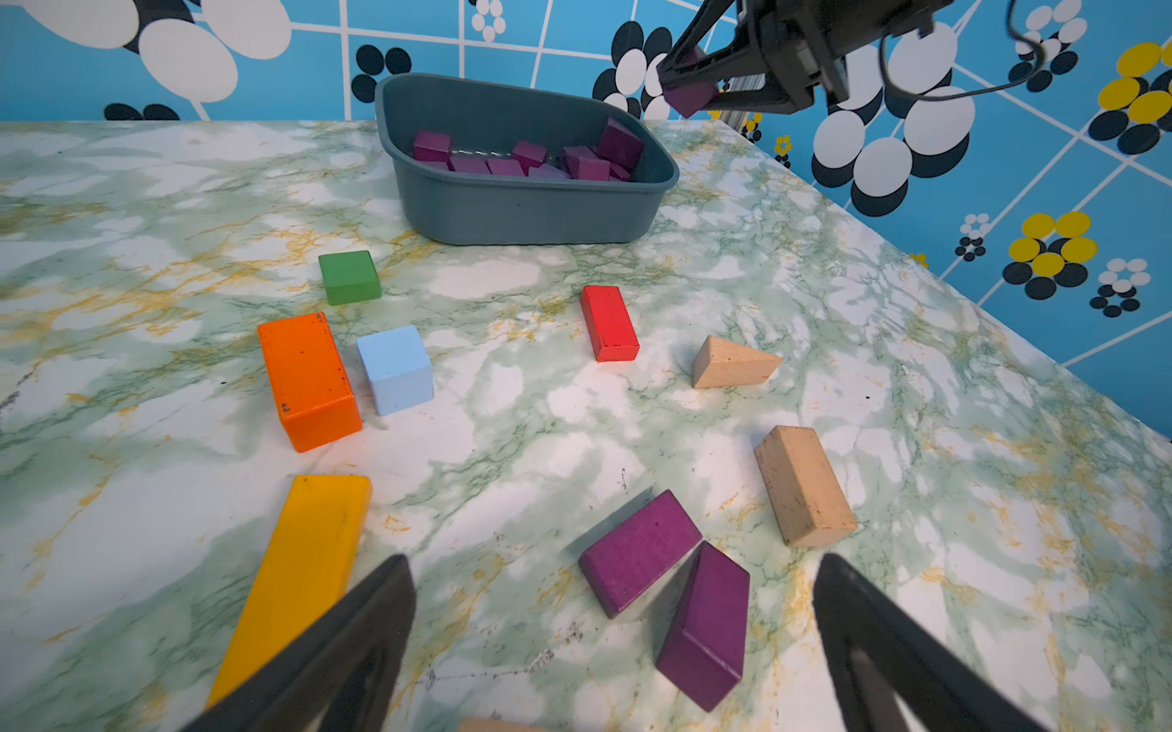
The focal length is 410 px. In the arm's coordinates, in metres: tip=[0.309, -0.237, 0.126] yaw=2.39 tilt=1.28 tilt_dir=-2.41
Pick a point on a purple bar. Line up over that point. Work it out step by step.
Purple bar: at (637, 551)
Where the gripper would land: (535, 674)
Error right in the picture ≈ 0.043 m
Error up in the picture ≈ 0.045 m
Picture right, in the arm's axes = (cos(yaw), sin(yaw)) = (cos(2.39), sin(2.39)) = (-0.731, 0.683)
Picture up, in the arm's axes = (-sin(yaw), cos(yaw)) = (-0.683, -0.731)
Move = error right · picture right + error up · picture up = 0.043 · (-0.731, 0.683) + 0.045 · (-0.683, -0.731) = (-0.062, -0.004) m
Target = tip + move = (0.309, -0.237) + (-0.062, -0.004) = (0.247, -0.241) m
Length of the move = √((-0.062)² + (-0.004)²) = 0.062 m
Lined up already (within 0.02 m)? 0.062 ≥ 0.02, so no
